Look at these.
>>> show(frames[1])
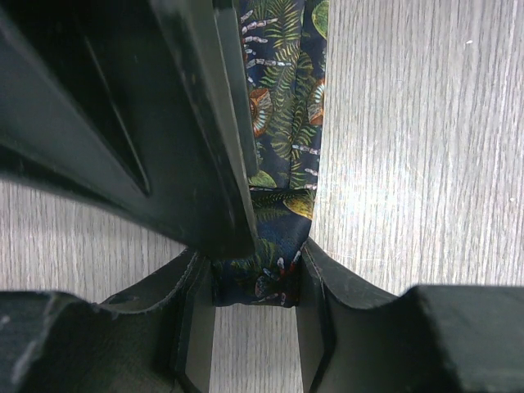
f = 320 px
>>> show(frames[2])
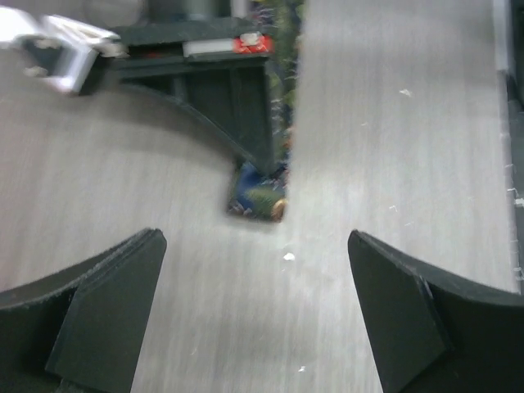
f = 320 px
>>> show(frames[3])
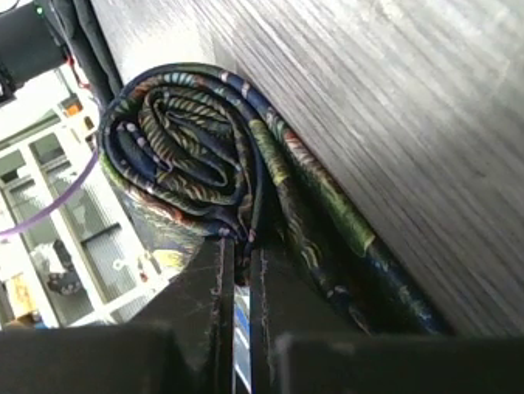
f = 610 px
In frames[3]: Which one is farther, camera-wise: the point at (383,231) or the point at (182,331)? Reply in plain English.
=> Measured from the camera, the farther of the point at (383,231) and the point at (182,331) is the point at (383,231).
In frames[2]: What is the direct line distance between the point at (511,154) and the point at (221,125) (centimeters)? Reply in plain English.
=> Taking depth into account, the point at (511,154) and the point at (221,125) are 26.0 centimetres apart.
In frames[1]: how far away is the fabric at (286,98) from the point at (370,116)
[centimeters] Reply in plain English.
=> The 3D distance between the point at (370,116) and the fabric at (286,98) comes to 4.6 centimetres.
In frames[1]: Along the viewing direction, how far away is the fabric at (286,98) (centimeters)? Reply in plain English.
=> The camera's distance to the fabric at (286,98) comes out to 12.7 centimetres.
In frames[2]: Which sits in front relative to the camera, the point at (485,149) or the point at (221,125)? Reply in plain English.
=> Measured from the camera, the closer of the point at (485,149) and the point at (221,125) is the point at (221,125).
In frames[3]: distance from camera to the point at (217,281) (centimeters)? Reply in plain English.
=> The camera sees the point at (217,281) at a depth of 10.4 centimetres.
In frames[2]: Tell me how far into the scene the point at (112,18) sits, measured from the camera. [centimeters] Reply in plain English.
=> The camera's distance to the point at (112,18) comes out to 28.1 centimetres.
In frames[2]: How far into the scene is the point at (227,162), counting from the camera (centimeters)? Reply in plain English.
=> Seen from the camera, the point at (227,162) lies at a depth of 26.0 centimetres.
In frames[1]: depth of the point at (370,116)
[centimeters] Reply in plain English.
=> From where the picture was taken, the point at (370,116) is about 14.9 centimetres away.
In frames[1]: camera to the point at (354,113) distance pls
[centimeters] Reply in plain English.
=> The point at (354,113) has a depth from the camera of 14.9 centimetres.
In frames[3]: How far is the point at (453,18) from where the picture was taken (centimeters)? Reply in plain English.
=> The estimated depth of the point at (453,18) from the camera is 6.1 centimetres.
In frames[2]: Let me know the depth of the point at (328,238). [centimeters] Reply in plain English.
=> By my estimate, the point at (328,238) is 25.3 centimetres from the camera.
